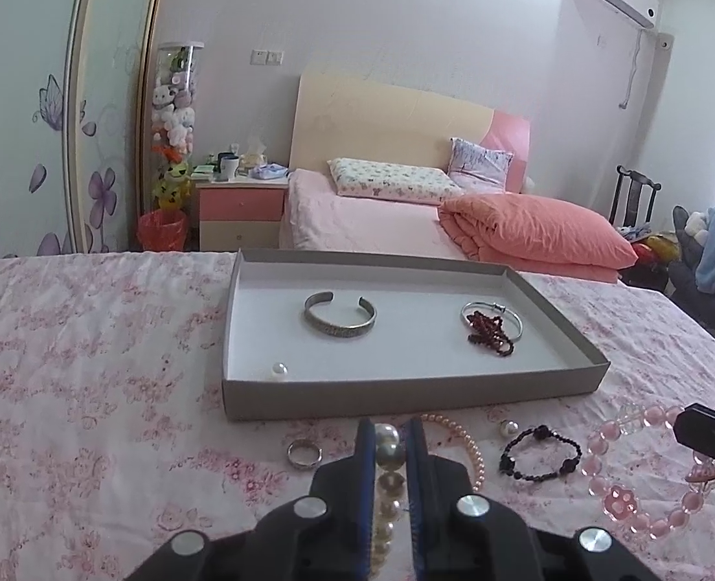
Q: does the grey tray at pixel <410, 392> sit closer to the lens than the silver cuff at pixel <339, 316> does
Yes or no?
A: Yes.
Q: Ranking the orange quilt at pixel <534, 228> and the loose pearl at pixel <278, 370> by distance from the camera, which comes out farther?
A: The orange quilt.
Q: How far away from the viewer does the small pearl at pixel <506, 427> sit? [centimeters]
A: Roughly 26.0 centimeters.
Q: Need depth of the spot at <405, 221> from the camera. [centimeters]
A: Roughly 167.3 centimeters.
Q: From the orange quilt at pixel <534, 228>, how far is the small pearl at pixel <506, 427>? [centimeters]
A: Roughly 116.8 centimeters.
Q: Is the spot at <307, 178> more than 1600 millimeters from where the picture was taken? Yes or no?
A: Yes.
